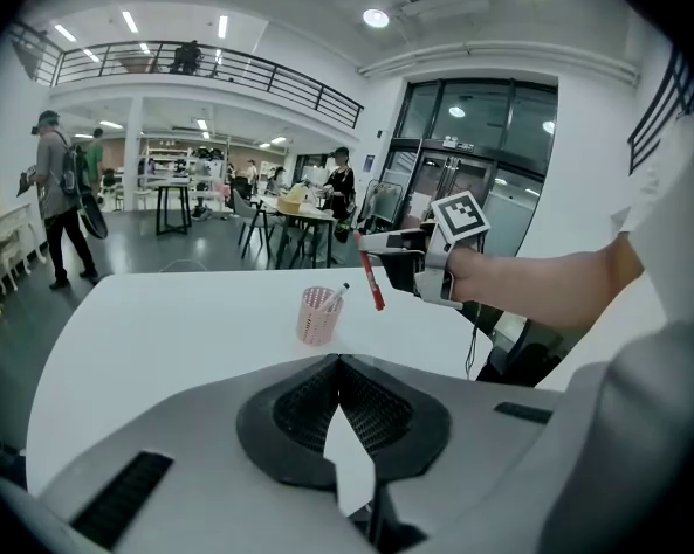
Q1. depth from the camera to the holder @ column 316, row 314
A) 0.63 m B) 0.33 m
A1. B) 0.33 m

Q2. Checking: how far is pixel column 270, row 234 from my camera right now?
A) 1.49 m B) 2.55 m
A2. B) 2.55 m

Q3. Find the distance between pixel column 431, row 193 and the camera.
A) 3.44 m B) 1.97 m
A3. A) 3.44 m

